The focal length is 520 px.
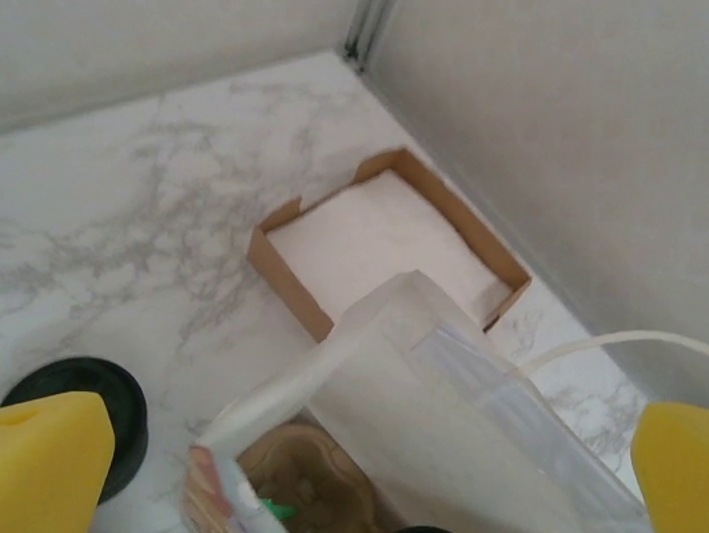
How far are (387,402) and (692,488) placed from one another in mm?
237

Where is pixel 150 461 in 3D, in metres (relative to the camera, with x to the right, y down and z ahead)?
(-0.154, 0.148, 0.398)

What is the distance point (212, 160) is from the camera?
21.98 inches

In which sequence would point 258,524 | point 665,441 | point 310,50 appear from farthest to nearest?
point 310,50 > point 258,524 > point 665,441

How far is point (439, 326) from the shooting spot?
0.23 m

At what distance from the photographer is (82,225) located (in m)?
0.48

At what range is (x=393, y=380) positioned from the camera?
289 mm

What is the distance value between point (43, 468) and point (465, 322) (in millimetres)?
169

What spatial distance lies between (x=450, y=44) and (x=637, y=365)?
0.46 metres

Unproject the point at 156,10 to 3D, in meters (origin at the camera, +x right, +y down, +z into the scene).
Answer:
(-0.197, -0.256, 0.522)

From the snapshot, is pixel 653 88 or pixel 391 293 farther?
pixel 653 88

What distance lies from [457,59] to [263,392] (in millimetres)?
591

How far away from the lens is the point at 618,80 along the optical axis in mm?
524

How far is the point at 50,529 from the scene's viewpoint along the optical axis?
81mm

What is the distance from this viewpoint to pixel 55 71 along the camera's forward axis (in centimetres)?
50.8

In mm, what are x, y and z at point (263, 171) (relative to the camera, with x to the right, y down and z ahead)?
(-99, -103, 572)

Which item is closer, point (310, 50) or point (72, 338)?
point (72, 338)

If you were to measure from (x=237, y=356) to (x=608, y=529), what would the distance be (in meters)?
0.32

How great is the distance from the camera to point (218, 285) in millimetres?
489

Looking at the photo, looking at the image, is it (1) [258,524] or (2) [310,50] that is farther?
(2) [310,50]

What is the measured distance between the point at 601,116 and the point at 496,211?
0.19 m

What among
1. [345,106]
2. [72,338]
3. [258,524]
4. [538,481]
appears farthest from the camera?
[345,106]

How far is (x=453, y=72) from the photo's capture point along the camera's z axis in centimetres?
67.5
